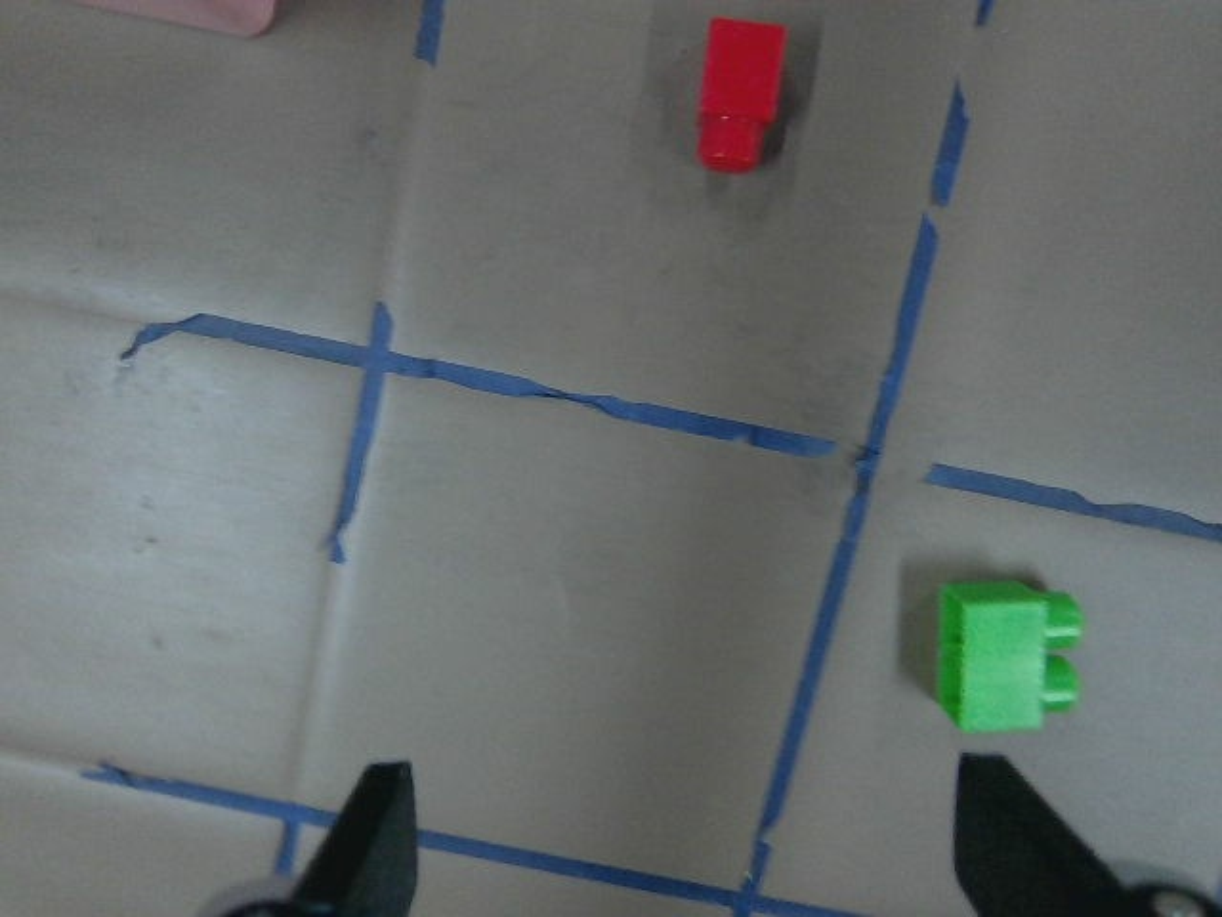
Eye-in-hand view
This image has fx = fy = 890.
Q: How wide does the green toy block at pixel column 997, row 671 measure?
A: 6 cm
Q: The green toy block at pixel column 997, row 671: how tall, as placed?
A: 3 cm
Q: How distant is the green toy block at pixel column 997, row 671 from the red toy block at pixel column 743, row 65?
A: 29 cm
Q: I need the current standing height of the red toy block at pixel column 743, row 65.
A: 3 cm
